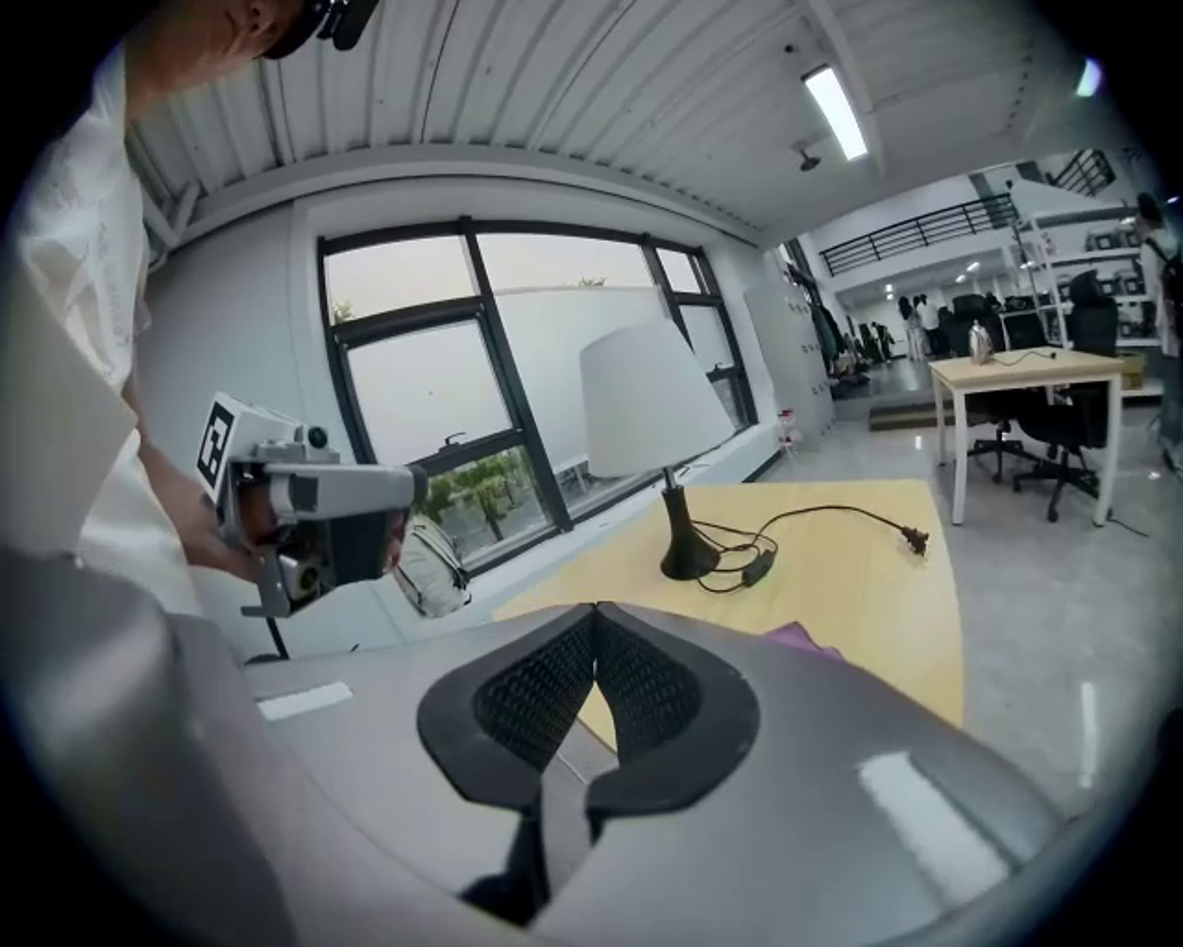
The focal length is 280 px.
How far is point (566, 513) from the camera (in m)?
1.726
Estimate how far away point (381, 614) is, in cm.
95.3
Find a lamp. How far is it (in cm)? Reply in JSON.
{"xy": [655, 413], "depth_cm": 30.2}
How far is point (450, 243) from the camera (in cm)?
139.5
